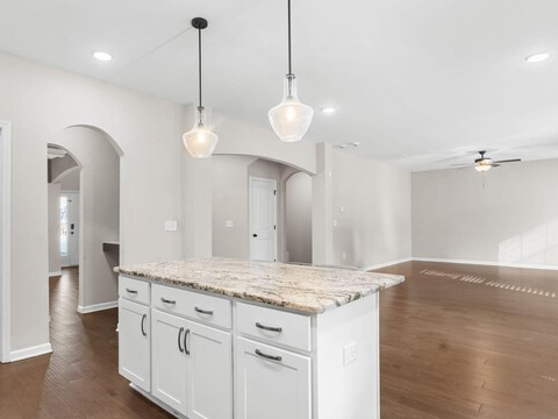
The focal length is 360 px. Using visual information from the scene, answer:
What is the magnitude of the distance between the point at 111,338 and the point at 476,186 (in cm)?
963

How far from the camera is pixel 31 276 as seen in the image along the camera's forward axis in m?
3.15

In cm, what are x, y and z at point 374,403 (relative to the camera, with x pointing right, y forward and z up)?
(53, 206, -108)

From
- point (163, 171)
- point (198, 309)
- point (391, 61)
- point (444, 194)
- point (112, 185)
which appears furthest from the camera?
point (444, 194)

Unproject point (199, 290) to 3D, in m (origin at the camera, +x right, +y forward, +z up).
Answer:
(-0.45, 1.99, -0.45)

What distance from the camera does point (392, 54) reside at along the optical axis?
329cm

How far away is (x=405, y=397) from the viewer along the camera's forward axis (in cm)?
266

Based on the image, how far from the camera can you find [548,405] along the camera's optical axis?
8.52ft

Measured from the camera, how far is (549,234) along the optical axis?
30.3 ft

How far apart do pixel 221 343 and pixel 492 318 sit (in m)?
4.15

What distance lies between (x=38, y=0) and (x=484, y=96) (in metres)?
4.57

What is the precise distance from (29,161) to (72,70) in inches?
38.9

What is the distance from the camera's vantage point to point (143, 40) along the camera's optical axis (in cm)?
288

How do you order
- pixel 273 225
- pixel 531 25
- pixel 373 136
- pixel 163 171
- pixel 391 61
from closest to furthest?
pixel 531 25 → pixel 391 61 → pixel 163 171 → pixel 373 136 → pixel 273 225

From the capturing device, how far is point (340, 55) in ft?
10.7

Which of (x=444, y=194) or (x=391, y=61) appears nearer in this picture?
(x=391, y=61)

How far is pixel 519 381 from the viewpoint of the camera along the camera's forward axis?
295cm

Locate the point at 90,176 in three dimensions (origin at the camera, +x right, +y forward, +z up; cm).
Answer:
(-263, 482, 46)

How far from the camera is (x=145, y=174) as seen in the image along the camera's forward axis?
159 inches

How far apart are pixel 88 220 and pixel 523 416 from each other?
4.95 m

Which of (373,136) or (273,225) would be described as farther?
(273,225)

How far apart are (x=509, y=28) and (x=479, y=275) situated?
6471 mm

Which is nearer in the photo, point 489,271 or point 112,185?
point 112,185
